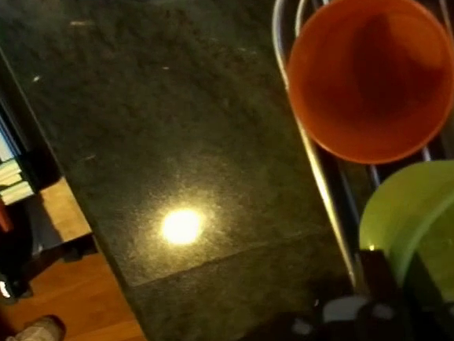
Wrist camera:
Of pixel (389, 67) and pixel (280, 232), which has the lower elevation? Pixel (280, 232) is lower.
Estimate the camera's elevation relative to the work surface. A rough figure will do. It's 40 cm up.
